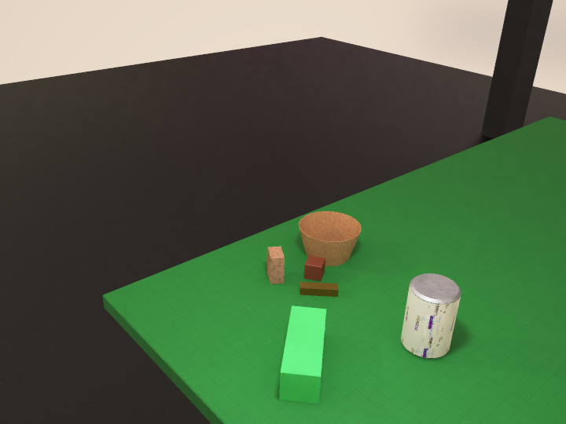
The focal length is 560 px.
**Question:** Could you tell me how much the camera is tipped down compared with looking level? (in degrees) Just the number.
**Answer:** 28

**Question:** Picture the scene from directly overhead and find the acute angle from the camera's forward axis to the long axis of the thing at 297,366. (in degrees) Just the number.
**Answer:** 6

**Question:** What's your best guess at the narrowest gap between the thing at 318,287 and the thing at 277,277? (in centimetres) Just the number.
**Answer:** 3

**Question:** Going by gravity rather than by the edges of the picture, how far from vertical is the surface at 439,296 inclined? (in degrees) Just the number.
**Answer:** 88

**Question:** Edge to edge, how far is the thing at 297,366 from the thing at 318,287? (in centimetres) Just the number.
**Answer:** 10

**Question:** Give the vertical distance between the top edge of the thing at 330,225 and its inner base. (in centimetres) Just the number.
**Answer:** 6

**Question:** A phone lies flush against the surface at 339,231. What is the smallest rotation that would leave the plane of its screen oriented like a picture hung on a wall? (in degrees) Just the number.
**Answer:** 16

